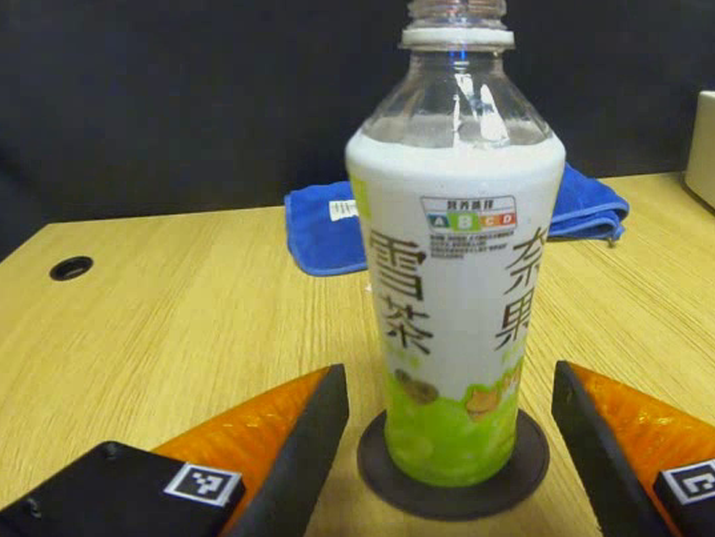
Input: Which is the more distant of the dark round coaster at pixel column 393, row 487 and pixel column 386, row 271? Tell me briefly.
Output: The dark round coaster at pixel column 393, row 487 is further away.
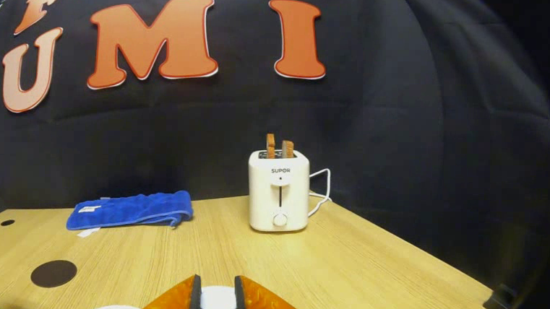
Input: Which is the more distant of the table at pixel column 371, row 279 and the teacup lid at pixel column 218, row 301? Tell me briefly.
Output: The table is further away.
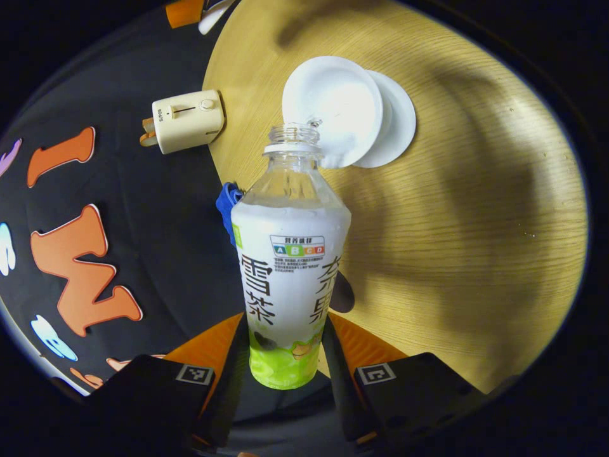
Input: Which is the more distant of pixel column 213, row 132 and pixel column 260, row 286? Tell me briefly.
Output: Pixel column 213, row 132 is further away.
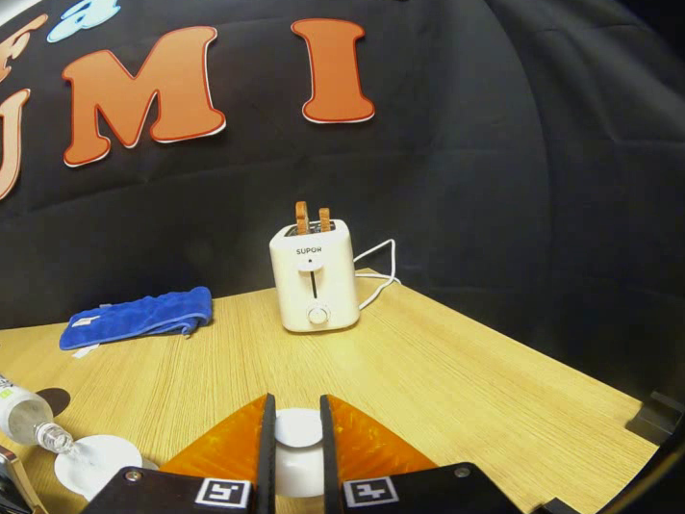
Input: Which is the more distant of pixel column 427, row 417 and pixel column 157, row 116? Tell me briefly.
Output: Pixel column 157, row 116 is further away.
